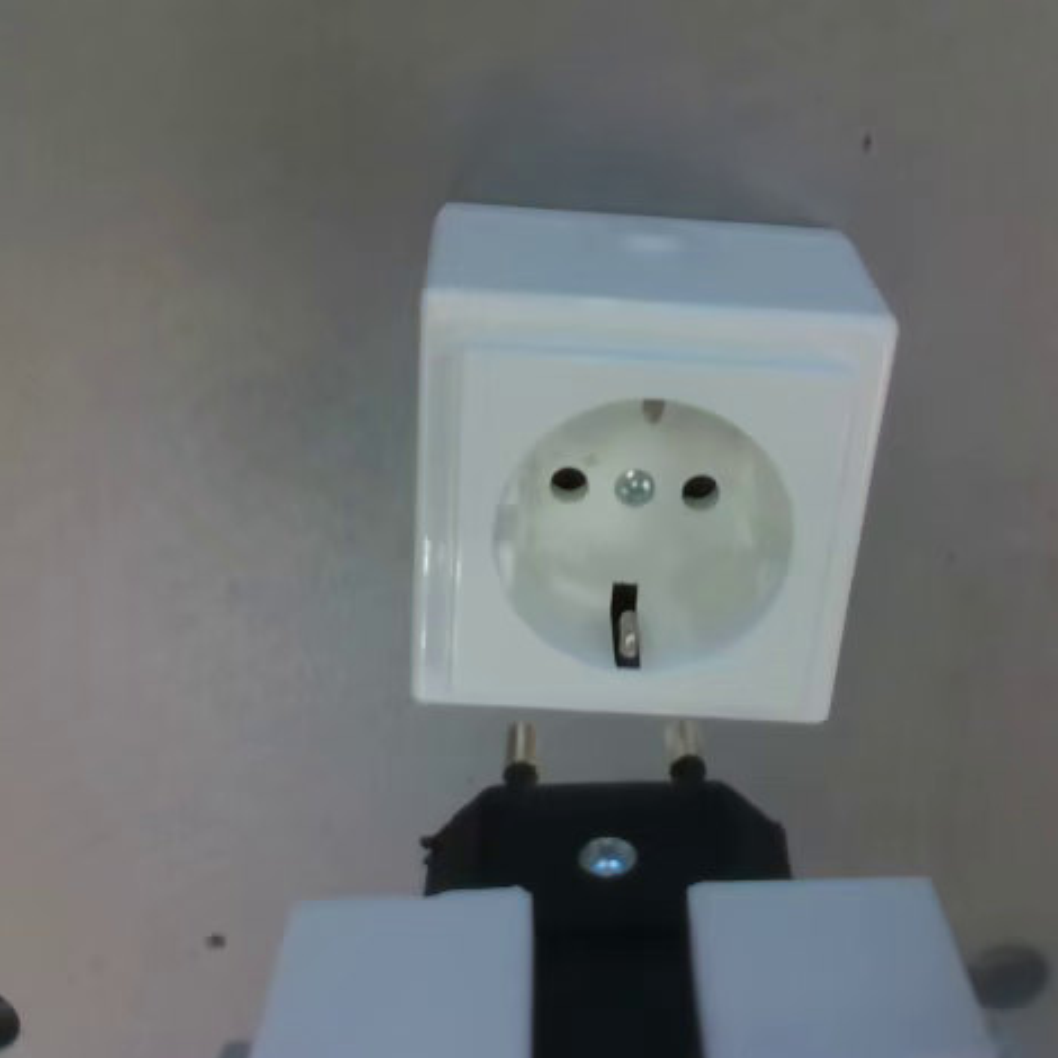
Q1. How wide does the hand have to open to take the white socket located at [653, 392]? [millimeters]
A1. 58 millimetres.

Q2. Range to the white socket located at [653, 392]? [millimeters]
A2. 169 millimetres.

